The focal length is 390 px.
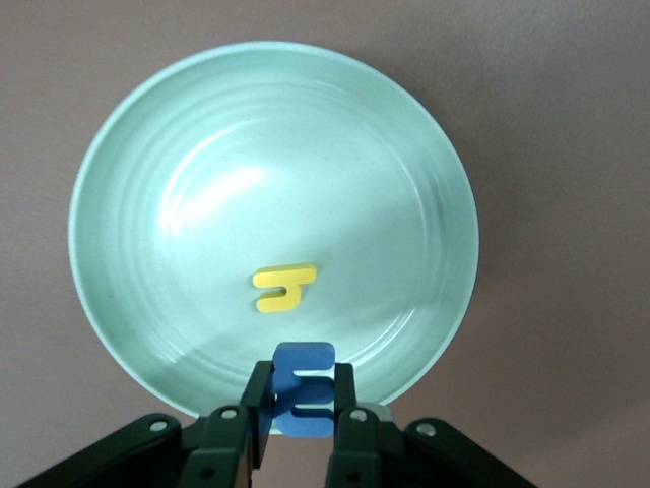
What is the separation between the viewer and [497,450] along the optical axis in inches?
10.40

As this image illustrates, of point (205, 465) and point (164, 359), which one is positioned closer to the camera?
point (205, 465)

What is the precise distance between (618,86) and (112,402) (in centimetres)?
33.8

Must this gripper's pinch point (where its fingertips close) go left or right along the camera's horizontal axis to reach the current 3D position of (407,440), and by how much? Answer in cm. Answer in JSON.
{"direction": "right", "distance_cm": 3.3}

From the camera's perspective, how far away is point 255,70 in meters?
0.177

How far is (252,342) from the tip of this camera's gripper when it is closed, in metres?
0.072

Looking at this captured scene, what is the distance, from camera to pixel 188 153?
0.196m

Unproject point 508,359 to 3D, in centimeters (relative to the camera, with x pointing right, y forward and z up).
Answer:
(11.3, 24.5, -6.9)

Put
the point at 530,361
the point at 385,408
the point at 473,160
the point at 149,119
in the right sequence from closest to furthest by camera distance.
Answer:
the point at 385,408, the point at 149,119, the point at 473,160, the point at 530,361

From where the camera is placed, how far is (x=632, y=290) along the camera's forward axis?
235 millimetres

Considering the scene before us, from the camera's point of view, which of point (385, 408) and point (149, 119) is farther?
point (149, 119)

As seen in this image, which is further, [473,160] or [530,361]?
[530,361]

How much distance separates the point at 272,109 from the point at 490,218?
0.430ft

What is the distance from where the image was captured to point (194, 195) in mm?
204

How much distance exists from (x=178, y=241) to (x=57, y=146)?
0.076 meters

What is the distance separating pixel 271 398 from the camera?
151 mm

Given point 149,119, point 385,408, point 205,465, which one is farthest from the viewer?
point 149,119

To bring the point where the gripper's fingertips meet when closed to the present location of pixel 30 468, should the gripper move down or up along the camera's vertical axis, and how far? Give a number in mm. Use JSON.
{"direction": "down", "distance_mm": 79}

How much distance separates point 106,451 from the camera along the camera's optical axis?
9.8cm

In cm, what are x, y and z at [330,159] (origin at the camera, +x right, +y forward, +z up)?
(0.1, 20.1, 4.5)

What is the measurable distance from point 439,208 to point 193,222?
128mm

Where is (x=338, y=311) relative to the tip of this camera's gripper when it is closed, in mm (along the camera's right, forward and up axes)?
(16, 60, 26)

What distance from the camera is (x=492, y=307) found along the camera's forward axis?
234mm

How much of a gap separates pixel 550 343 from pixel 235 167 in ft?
0.706

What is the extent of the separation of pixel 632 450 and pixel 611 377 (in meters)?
0.063

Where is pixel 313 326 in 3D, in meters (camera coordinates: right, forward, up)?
(-0.008, 0.226, -0.045)

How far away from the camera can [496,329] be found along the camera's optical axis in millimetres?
239
